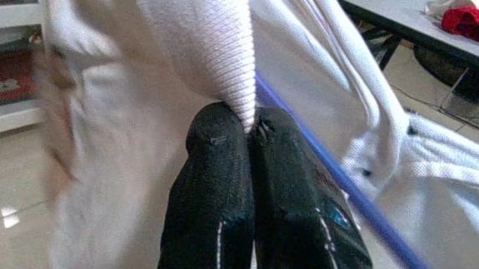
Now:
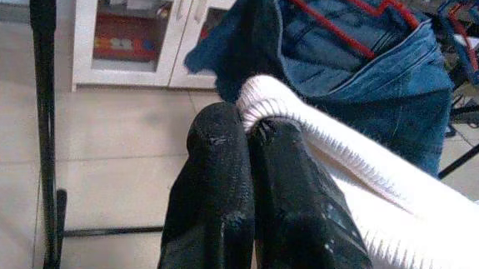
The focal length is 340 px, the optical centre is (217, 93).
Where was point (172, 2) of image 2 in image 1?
[40, 25]
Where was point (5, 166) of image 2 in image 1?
out of view
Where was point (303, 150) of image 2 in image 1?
on the gripper
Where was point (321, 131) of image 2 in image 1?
moved
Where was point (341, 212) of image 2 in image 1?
on the gripper
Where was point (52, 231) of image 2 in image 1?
out of view
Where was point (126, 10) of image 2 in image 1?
out of view
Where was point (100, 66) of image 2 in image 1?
out of view
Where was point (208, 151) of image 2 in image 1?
on the gripper
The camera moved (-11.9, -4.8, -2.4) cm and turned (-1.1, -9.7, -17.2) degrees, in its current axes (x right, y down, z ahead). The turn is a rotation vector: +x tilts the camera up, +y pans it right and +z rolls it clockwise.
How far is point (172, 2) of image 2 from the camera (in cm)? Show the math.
Same point in image 1: (40, 25)
Lens distortion: small
Without the rotation = (40, 25) rotated by (1.1, 9.7, 17.2) degrees = (133, -15)
Disparity in x = 133 - 172 = -39 px
Pixels from centre = 133 - 217 = -84 px
Depth = (focal length · move right - pixels from centre · move ahead) / disparity = (340 · (-11.9) - (-84) · (-2.4)) / (-39) = (-4046 - 201.6) / (-39) = -4247.6 / (-39) = 108.9 cm
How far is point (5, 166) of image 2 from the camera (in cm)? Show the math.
Same point in image 1: out of view, so can't triangulate
Estimated depth ≈ 92.9 cm
